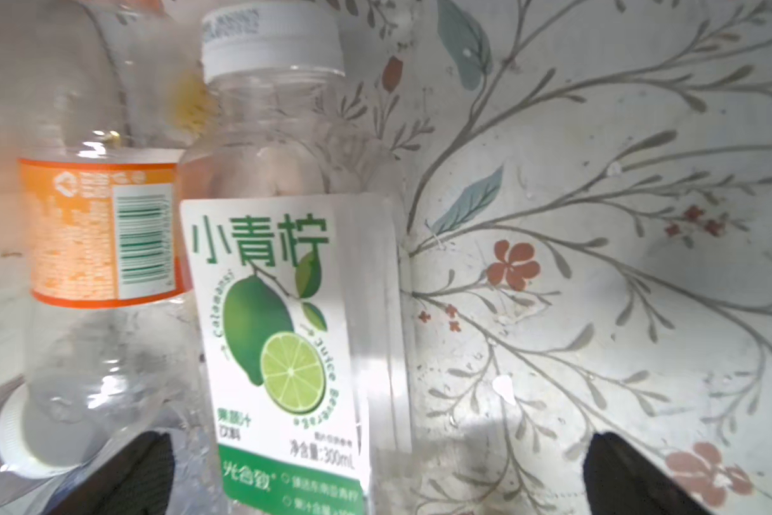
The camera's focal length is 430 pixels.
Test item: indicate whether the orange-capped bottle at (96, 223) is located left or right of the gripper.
Left.

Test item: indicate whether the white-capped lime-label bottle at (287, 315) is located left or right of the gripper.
Left.

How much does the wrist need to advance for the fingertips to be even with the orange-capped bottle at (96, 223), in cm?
5.0 cm.

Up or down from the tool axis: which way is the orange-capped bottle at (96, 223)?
Up.

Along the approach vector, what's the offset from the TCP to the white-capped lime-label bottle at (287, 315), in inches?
1.3 in.

